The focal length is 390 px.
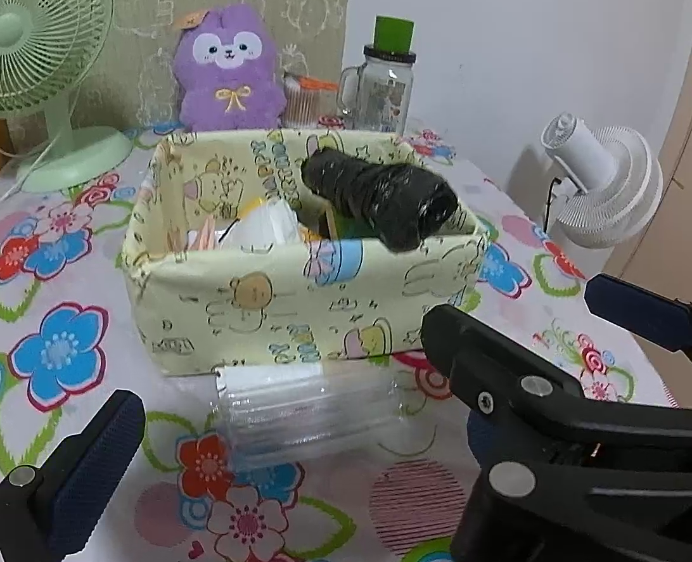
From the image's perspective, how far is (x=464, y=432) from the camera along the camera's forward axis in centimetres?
22.5

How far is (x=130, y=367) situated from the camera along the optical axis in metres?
0.221

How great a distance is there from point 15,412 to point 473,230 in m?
0.311

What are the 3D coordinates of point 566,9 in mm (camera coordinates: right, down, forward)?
(485, -564, 575)

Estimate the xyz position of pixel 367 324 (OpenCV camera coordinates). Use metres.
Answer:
(0.013, 0.025, 0.225)

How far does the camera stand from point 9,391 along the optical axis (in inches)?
7.16

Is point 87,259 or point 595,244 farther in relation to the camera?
point 595,244

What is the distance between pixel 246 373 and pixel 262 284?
65mm

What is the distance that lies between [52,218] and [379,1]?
56.1 centimetres

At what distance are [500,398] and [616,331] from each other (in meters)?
0.337

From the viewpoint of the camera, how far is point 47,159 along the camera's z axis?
0.377m

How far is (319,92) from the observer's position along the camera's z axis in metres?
0.499

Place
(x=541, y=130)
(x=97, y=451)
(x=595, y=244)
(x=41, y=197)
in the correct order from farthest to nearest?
(x=541, y=130)
(x=595, y=244)
(x=41, y=197)
(x=97, y=451)

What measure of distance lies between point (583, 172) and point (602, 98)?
0.337 m

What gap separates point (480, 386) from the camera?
3.27 inches

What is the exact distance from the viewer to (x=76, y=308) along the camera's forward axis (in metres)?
0.247

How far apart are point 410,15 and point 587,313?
1.725ft

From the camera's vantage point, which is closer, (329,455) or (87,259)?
(329,455)

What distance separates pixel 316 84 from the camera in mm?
482

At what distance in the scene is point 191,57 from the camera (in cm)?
41.2

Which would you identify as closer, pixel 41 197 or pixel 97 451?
pixel 97 451

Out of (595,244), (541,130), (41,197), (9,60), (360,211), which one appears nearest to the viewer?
(360,211)

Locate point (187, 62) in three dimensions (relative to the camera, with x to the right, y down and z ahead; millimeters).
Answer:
(-197, -284, 414)
